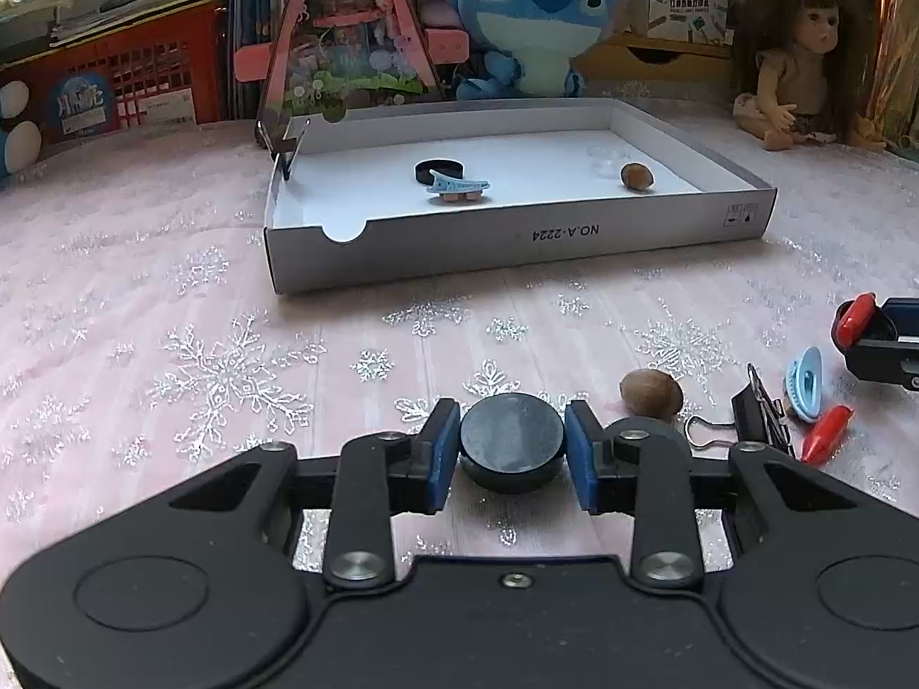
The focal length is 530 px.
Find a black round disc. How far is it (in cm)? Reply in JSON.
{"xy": [513, 441], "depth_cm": 14.4}
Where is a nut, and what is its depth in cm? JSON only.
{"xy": [651, 393], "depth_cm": 18.6}
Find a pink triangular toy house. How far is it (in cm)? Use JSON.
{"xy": [346, 15], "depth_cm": 42.0}
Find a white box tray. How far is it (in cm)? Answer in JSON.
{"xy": [520, 242], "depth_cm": 26.5}
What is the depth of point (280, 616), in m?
0.05
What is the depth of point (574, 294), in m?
0.26
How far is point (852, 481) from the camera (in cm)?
16.3
